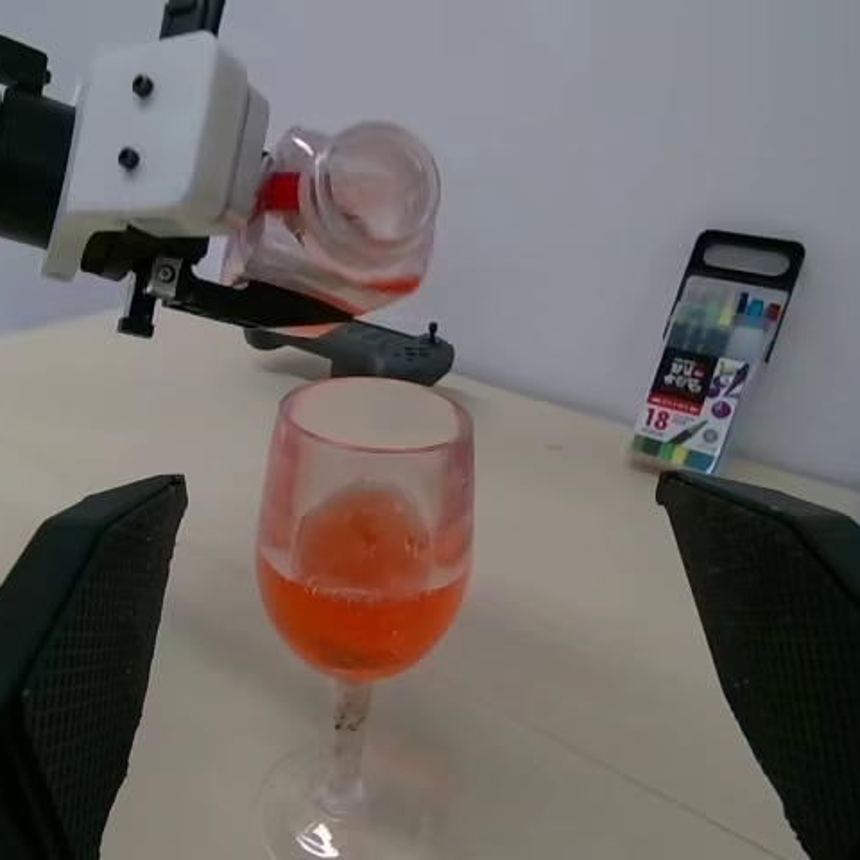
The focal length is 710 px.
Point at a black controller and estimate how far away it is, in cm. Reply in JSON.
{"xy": [359, 348], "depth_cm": 64.4}
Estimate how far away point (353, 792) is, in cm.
28.4
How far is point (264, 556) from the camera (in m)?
0.23
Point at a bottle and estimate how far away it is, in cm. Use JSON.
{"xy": [339, 232], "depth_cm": 20.8}
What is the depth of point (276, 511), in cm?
22.0
